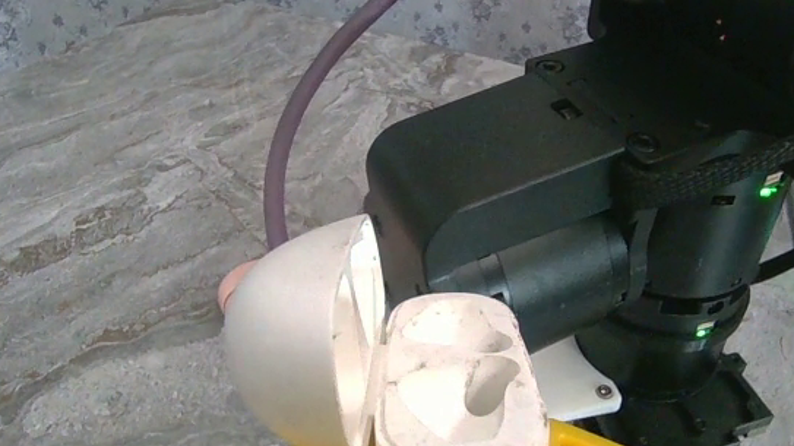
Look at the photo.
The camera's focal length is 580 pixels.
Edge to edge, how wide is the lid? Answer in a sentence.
I'd put it at 0.7 inches.
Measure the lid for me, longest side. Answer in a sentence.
It comes to about 0.9 inches.
